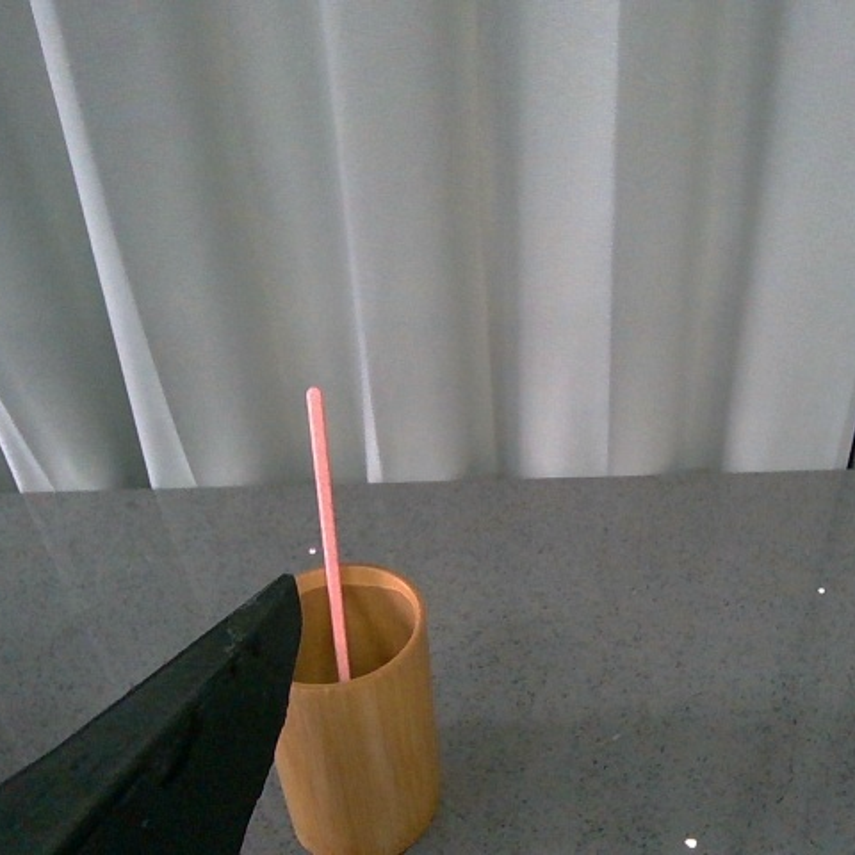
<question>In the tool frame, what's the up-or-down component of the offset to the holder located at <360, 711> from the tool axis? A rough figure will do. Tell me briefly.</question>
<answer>Just 0.18 metres down.</answer>
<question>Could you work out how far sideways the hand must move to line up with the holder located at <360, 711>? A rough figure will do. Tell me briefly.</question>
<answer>Best guess: 0.08 metres to the left.</answer>
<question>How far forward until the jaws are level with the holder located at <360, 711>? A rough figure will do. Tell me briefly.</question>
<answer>Looks like 0.13 metres.</answer>
